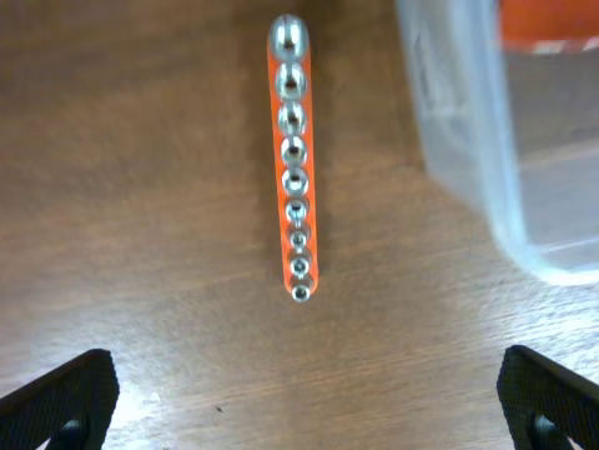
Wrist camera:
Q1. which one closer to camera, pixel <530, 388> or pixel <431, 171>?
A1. pixel <530, 388>

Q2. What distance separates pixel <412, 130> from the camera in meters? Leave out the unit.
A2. 0.188

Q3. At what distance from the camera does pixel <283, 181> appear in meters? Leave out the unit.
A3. 0.178

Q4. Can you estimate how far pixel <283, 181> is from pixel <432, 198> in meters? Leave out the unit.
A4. 0.074

